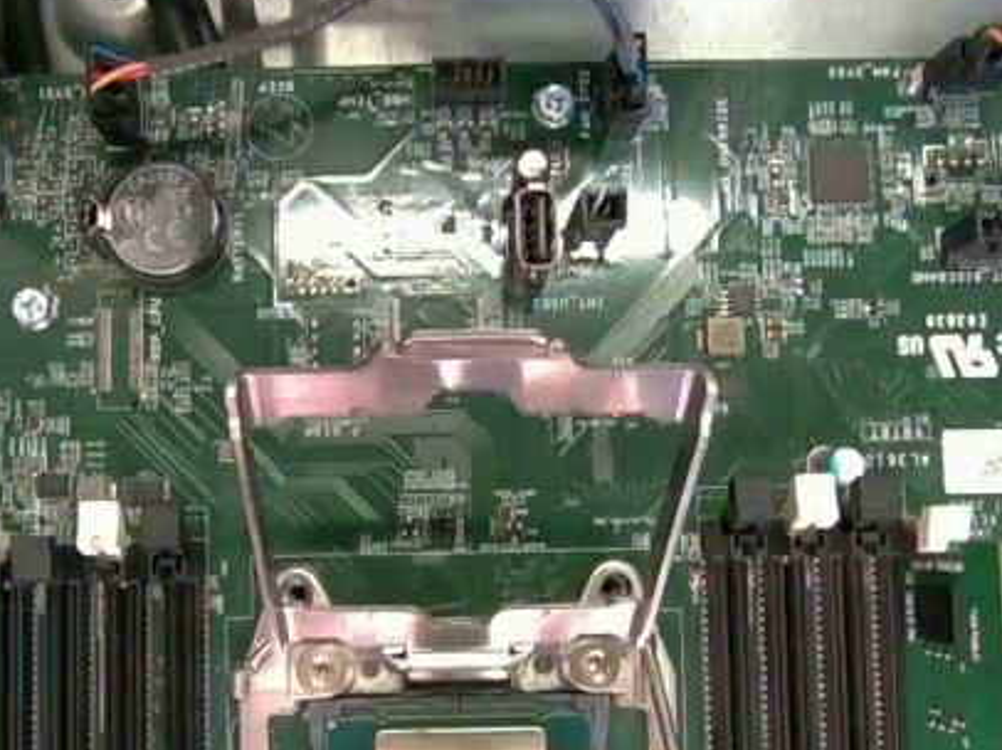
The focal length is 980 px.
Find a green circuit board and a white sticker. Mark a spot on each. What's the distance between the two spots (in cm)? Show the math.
Green circuit board: at (783, 262), depth ≈ 17.6 cm
White sticker: at (978, 460), depth ≈ 17.4 cm
Difference across the image ≈ 5.0 cm
Depth difference = 17.6 − 17.4 = 0.2 cm
Total distance = √(difference across the image² + depth difference²) = √(5.0² + 0.2²) = 5.0 cm
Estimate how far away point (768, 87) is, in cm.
17.9
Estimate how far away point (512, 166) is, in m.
0.178
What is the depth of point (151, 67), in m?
0.159
